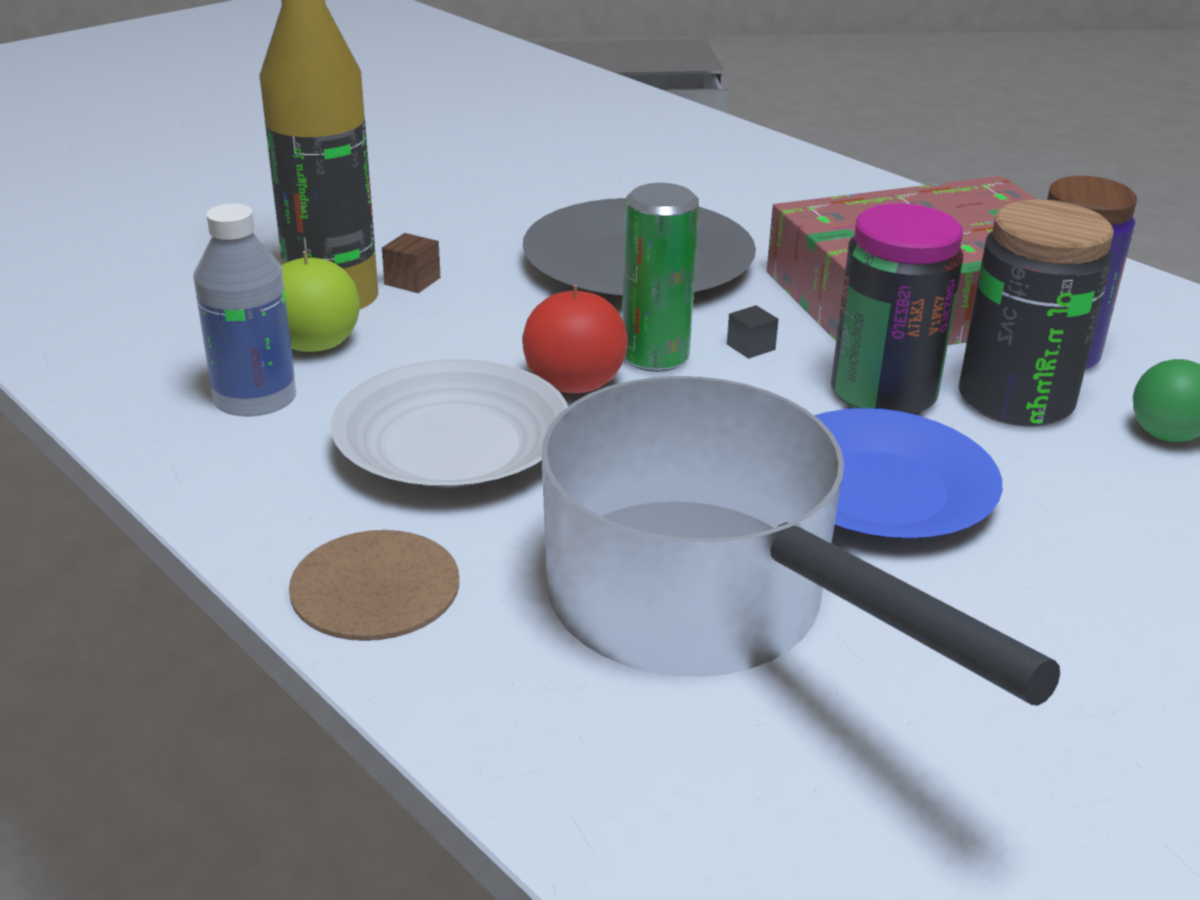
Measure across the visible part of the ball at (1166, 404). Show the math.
True size ≈ 5.5 cm
Edges: (1166, 360), (1166, 440)
Size in the image = 440 − 360 = 80 px
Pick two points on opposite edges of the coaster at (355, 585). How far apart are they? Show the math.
True size ≈ 10.0 cm
Edges: (289, 585), (459, 585)
Size in the image = 459 − 289 = 170 px
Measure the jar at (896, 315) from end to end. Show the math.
True size ≈ 14.5 cm
Edges: (885, 409), (911, 204)
Size in the image = √((911 − 885)² + (409 − 204)²) = 207 px
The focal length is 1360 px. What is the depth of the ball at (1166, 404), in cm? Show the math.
Depth = focal length × true size ÷ size in the image = 1360 × 5.5 ÷ 80 = 93.5 cm
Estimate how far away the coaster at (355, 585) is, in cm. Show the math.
Depth = focal length × true size ÷ size in the image = 1360 × 10.0 ÷ 170 = 80.0 cm
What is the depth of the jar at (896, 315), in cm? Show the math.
Depth = focal length × true size ÷ size in the image = 1360 × 14.5 ÷ 207 = 95.3 cm
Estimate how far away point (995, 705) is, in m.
0.738
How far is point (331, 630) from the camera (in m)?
0.773
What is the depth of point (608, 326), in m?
0.970
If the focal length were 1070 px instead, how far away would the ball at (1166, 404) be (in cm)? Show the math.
Depth = focal length × true size ÷ size in the image = 1070 × 5.5 ÷ 80 = 73.6 cm
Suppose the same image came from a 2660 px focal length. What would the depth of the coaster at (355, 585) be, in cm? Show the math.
Depth = focal length × true size ÷ size in the image = 2660 × 10.0 ÷ 170 = 156.5 cm
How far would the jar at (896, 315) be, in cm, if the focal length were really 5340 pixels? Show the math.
Depth = focal length × true size ÷ size in the image = 5340 × 14.5 ÷ 207 = 374.1 cm
